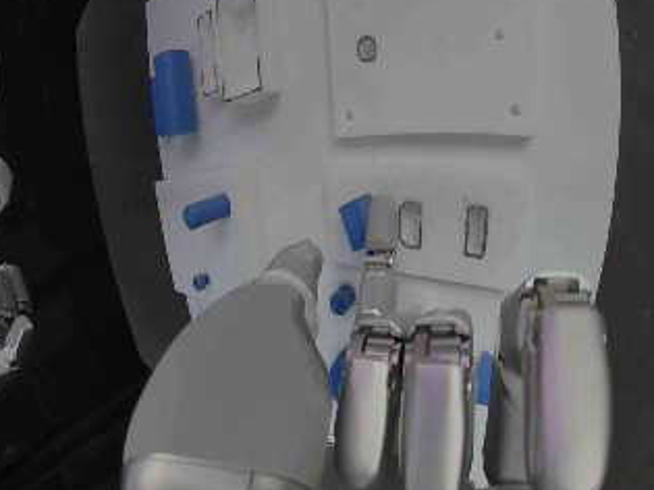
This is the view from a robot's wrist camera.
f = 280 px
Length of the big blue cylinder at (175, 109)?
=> Approximately 5.9 cm.
